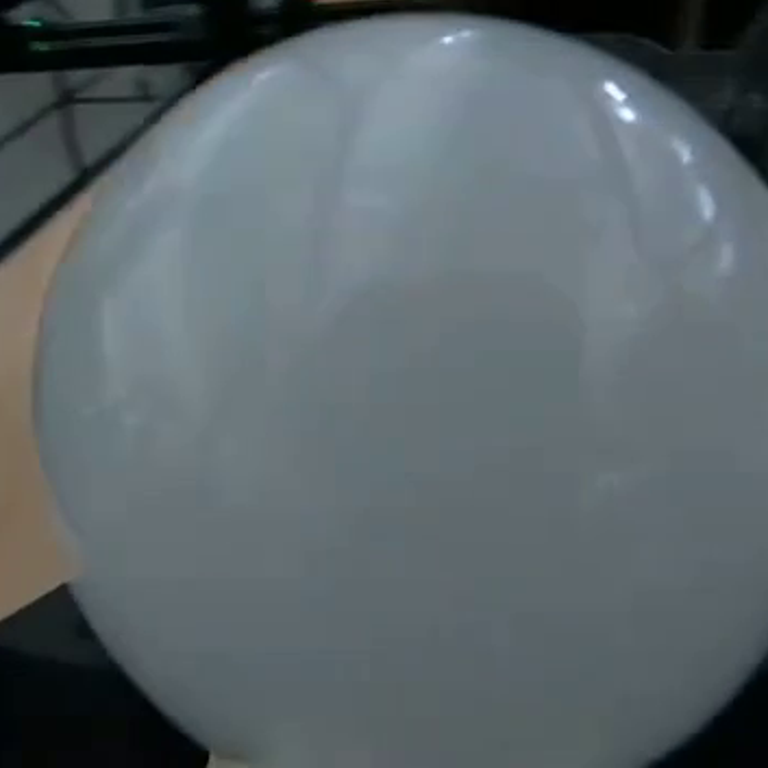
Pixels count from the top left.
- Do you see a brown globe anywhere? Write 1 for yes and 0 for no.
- 0
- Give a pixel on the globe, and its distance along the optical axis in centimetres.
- (442, 388), 5.3 centimetres
